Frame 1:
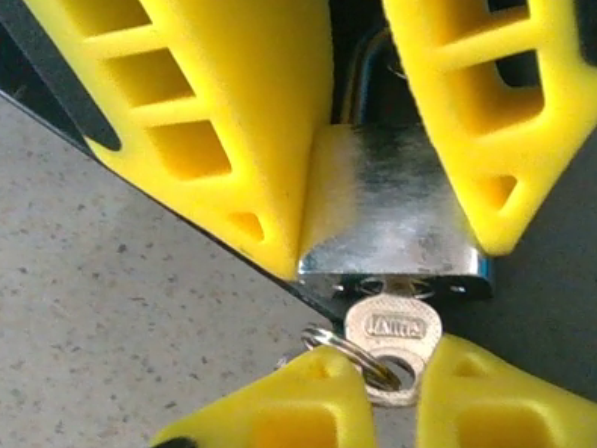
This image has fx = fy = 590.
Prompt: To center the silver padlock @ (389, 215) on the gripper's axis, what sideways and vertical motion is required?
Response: Left: 0.0 inches / up: 1.0 inches

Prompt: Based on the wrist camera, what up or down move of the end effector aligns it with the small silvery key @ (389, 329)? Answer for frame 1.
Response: Up: 0.3 inches

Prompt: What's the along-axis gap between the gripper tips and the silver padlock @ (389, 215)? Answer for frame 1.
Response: Around 0.3 inches

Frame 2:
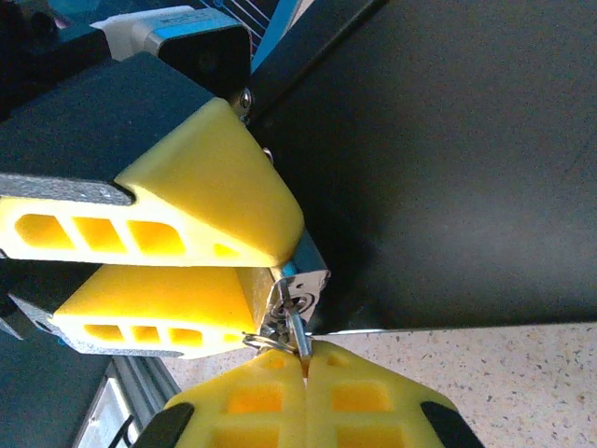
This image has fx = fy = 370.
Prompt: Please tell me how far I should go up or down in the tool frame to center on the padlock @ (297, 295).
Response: Up: 0.7 inches

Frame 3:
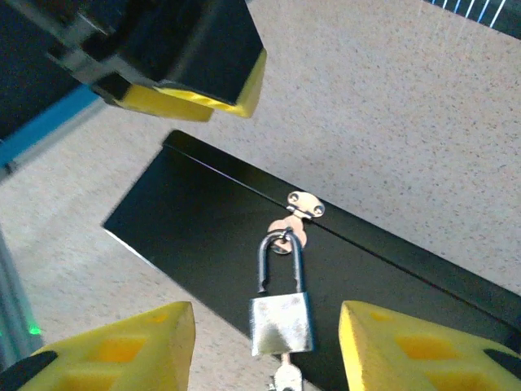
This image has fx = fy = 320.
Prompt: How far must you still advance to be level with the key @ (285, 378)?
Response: Around 1.1 inches

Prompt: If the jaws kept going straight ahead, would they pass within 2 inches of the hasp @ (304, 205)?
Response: Yes

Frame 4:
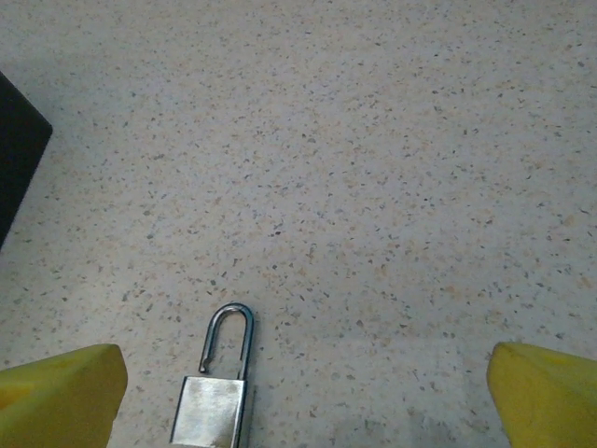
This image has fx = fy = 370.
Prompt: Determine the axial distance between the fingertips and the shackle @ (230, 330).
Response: Around 2.7 inches

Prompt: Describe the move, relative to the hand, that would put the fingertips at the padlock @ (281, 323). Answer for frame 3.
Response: Right: 0.3 inches / down: 1.9 inches / forward: 1.7 inches

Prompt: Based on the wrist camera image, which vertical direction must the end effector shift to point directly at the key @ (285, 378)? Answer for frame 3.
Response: Down

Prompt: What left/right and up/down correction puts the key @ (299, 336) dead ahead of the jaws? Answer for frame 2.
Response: Left: 0.1 inches / up: 0.4 inches

